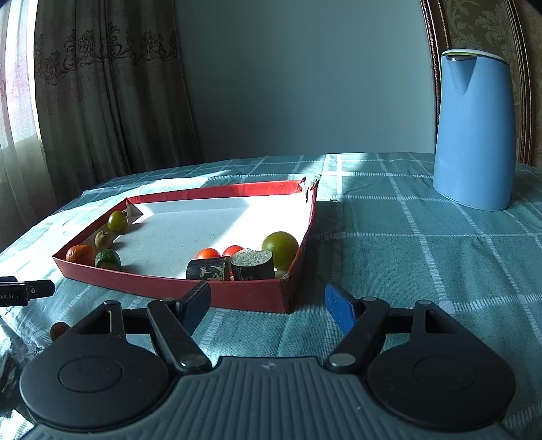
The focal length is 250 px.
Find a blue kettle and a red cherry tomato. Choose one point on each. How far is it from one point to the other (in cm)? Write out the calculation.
Blue kettle: pixel (475, 155), depth ≈ 25.0 cm
Red cherry tomato: pixel (206, 251), depth ≈ 23.4 cm
Gap in the image plane ≈ 36.2 cm
Depth gap = 25.0 - 23.4 = 1.6 cm
Distance = √(gap in the image plane² + depth gap²) = √(36.2² + 1.6²) = 36.2 cm
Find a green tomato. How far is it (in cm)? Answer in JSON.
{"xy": [117, 223], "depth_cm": 34.1}
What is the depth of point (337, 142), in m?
1.04
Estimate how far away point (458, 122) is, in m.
0.26
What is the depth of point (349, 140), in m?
1.01
